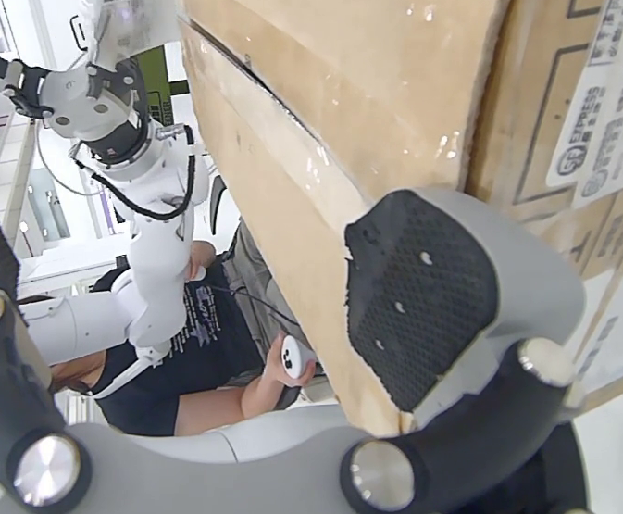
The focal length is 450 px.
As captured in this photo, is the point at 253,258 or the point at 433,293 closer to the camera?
the point at 433,293

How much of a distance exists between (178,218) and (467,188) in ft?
1.363

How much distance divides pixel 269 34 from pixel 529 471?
0.150 meters

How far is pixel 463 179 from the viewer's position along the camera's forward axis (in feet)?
0.306

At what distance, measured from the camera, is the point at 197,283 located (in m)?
1.012

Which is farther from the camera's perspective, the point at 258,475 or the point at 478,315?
the point at 478,315

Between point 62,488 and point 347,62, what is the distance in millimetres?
107

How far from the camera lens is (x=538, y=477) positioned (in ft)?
0.251

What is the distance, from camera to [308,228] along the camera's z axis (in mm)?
187

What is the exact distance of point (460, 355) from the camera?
0.084m

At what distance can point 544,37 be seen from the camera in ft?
0.234

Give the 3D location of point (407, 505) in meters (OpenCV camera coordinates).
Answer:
(0.011, 0.031, 0.063)

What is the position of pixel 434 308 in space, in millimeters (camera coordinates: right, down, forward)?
(22, 9, 89)

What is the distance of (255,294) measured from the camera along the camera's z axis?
3.279 feet

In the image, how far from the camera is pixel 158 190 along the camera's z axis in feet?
1.389

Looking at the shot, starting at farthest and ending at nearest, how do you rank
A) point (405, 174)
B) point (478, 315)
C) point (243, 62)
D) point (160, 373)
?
point (160, 373) → point (243, 62) → point (405, 174) → point (478, 315)

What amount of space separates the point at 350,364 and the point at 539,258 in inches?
4.77

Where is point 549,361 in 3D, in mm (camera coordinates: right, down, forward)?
(37, 16, 78)

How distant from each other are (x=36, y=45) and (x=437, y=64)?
7.252 meters

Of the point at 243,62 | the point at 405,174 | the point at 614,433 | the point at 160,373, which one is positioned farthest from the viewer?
the point at 160,373

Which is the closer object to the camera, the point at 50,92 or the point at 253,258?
the point at 50,92

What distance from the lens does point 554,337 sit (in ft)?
0.280

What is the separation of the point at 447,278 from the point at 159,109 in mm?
798
